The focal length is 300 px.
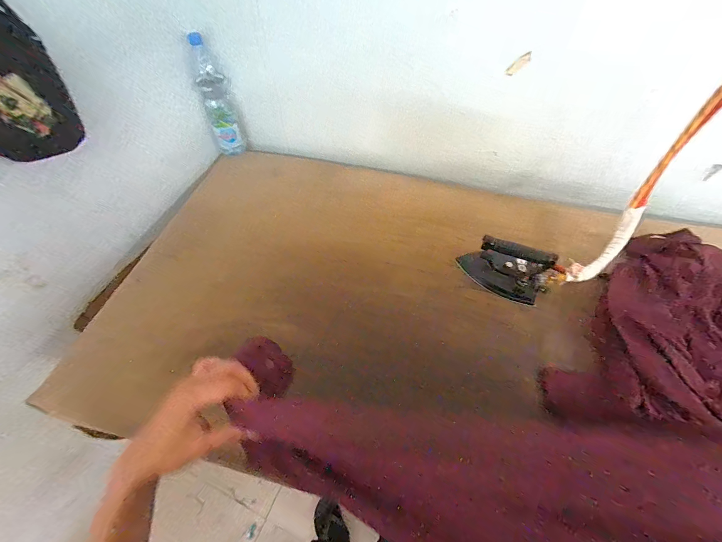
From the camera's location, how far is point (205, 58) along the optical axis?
804mm

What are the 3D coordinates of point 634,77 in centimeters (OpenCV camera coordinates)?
(65.2, -46.1, 72.3)

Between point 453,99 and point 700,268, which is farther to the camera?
point 453,99

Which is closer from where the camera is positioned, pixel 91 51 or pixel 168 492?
pixel 91 51

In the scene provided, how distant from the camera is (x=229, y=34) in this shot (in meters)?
0.782

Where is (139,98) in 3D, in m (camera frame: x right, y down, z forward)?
(-0.523, -0.408, 0.717)

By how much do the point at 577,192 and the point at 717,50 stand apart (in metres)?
0.360

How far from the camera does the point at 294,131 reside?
1.093m

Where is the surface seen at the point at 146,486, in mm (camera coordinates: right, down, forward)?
(-212, 213, 299)

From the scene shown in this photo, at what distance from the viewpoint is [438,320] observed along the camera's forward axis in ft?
2.569

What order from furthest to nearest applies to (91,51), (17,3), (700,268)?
(700,268) > (91,51) > (17,3)

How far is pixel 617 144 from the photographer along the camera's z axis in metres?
0.795

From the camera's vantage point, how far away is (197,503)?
110.6 cm

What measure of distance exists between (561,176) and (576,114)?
16.4 centimetres

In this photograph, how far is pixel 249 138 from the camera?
1.013 metres

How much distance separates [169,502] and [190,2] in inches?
60.06

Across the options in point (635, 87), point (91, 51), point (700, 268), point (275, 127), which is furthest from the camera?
point (275, 127)

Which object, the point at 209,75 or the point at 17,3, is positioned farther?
the point at 209,75

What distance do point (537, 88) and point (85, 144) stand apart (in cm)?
108.8

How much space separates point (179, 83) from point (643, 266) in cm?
122.6

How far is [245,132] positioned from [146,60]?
30.9 centimetres

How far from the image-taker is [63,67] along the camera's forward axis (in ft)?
1.686

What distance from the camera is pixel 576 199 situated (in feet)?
2.943
